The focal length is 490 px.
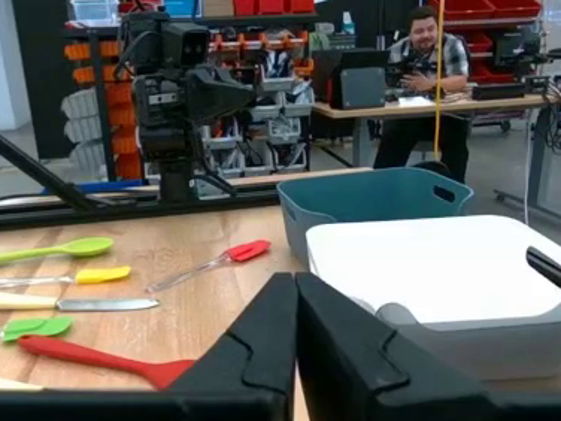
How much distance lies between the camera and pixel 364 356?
6.8 cm

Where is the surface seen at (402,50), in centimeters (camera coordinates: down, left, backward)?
(-90.6, -68.0, -276.2)

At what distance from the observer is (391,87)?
2.599 meters

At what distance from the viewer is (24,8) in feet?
12.978

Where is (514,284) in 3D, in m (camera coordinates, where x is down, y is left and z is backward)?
(0.065, -0.206, -0.443)

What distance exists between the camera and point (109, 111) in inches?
101.04

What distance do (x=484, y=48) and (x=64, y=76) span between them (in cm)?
349.3

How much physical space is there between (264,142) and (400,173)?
1734mm

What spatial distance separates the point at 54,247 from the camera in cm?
60.9

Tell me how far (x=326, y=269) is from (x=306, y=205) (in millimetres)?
236

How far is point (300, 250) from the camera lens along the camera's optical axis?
55.3 centimetres

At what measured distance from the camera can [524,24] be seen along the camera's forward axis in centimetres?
386.7

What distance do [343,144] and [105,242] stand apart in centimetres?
319.6

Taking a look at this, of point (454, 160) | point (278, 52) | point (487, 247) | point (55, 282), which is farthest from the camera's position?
point (454, 160)

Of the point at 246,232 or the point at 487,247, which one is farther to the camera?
the point at 246,232

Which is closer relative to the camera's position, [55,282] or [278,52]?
[55,282]

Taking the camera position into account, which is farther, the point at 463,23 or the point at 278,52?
the point at 463,23

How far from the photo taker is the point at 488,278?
0.475 metres

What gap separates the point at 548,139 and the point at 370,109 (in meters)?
1.236

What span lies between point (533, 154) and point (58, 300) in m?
2.956

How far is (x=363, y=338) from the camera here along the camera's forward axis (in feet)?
0.240

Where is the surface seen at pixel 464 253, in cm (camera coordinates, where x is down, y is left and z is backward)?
(4.1, -17.6, -47.8)

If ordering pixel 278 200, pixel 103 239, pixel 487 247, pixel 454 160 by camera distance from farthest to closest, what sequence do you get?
pixel 454 160 > pixel 278 200 > pixel 103 239 > pixel 487 247
